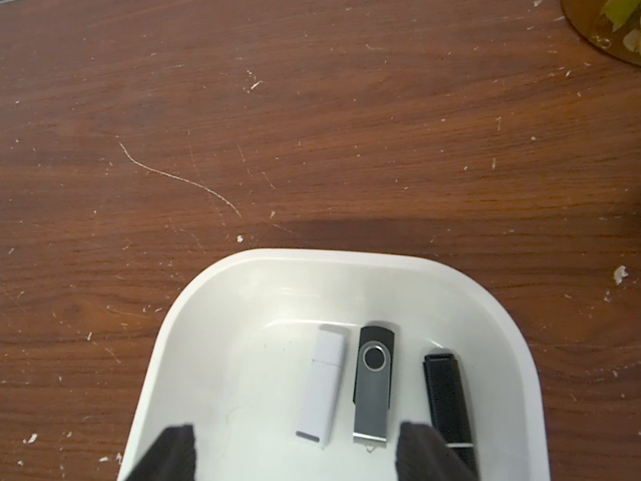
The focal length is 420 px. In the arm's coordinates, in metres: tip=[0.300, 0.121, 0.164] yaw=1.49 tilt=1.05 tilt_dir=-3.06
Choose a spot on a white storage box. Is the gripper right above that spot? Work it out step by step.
White storage box: pixel (178, 314)
Going straight down, the gripper lands at: (356, 476)
Error right in the picture ≈ -0.076 m
Error up in the picture ≈ 0.063 m
Picture right, in the arm's axes = (cos(yaw), sin(yaw)) = (cos(1.49), sin(1.49)) = (0.081, 0.997)
Picture up, in the arm's axes = (-sin(yaw), cos(yaw)) = (-0.997, 0.081)
Move = error right × picture right + error up × picture up = -0.076 × (0.081, 0.997) + 0.063 × (-0.997, 0.081) = (-0.069, -0.071) m
Target = tip + move = (0.300, 0.121) + (-0.069, -0.071) = (0.231, 0.050) m
Distance to move = √((-0.069)² + (-0.071)²) = 0.099 m
Lined up (within 0.02 m)? 0.099 ≥ 0.02, so no
